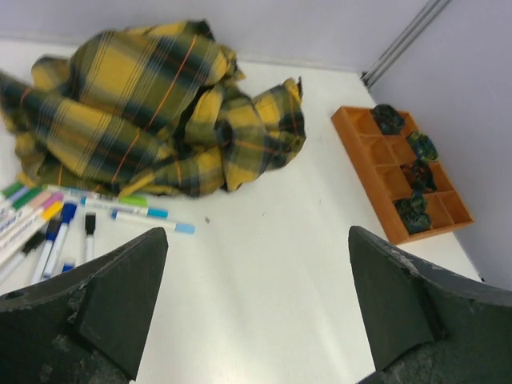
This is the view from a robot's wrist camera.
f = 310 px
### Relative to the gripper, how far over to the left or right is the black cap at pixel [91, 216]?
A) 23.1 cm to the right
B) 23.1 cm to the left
B) 23.1 cm to the left

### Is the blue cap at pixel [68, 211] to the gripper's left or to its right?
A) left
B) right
A) left

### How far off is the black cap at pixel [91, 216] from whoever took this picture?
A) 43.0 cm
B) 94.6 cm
A) 43.0 cm

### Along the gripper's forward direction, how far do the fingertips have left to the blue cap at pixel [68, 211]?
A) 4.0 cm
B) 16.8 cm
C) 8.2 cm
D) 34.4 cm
B) 16.8 cm

